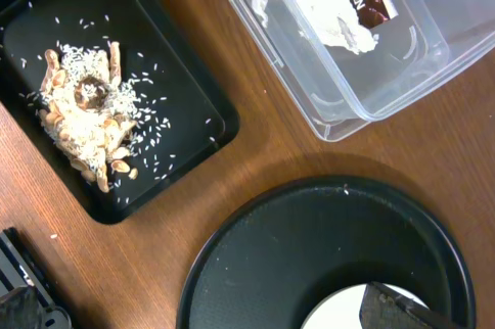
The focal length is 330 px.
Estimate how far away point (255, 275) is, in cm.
39.9
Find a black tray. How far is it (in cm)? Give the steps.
Position in the image: (330, 234)
Endpoints: (181, 296), (453, 241)
Span in the image = √((453 − 181)² + (296 − 241)²) = 278 px
Real span ≈ 33.2 cm
Distance from the camera = focal length × real span ÷ span in the image = 330 × 33.2 ÷ 278 = 39.4 cm
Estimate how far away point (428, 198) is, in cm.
41.2
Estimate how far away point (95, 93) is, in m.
0.355
